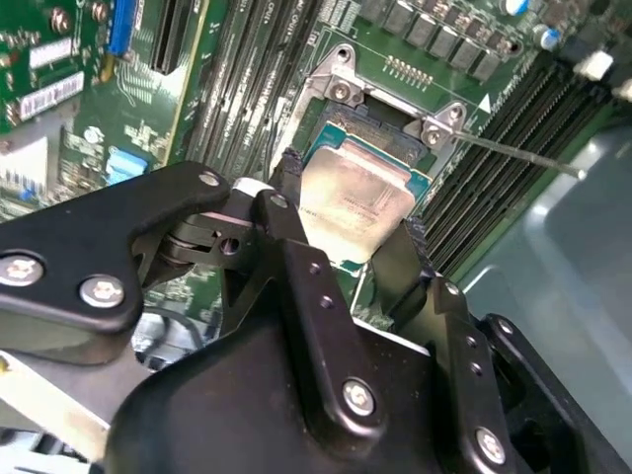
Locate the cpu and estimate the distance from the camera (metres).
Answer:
(355, 188), 0.141 metres

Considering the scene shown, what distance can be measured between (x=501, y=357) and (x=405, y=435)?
5.0 cm

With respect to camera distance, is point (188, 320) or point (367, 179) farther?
point (188, 320)

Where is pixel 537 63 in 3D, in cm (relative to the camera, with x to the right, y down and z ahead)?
(9.2, -7.0, 15.9)

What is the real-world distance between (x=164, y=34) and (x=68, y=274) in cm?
12.7

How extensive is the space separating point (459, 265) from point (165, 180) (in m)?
0.176

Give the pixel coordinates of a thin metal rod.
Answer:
[518, 156]

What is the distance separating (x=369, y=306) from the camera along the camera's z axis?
24.8 cm

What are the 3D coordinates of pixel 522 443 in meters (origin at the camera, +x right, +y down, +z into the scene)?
(0.049, 0.049, 0.090)

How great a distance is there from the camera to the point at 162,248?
9.8 centimetres

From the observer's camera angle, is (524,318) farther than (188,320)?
No

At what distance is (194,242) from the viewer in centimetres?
10.0

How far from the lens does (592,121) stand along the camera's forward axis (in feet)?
0.564

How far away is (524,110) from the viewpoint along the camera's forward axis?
0.169 m

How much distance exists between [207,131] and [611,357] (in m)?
0.184

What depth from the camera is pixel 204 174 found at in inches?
4.13

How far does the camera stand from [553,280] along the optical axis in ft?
0.564

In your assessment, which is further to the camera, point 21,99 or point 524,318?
point 524,318

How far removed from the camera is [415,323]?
115 millimetres
